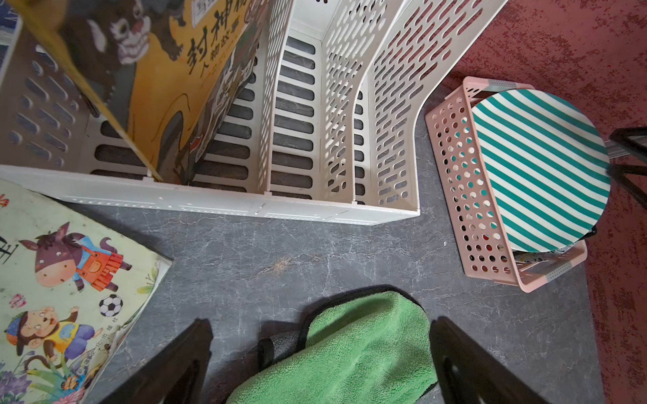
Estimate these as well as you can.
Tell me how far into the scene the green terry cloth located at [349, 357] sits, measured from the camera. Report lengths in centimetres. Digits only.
24.9
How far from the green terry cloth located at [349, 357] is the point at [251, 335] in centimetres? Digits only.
10.9
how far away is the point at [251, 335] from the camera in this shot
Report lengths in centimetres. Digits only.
24.2
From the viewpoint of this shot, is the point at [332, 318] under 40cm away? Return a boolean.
True
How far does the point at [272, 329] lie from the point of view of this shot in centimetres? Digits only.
25.1
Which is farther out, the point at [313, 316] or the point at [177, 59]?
point at [313, 316]
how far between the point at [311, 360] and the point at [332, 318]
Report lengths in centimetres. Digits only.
4.7
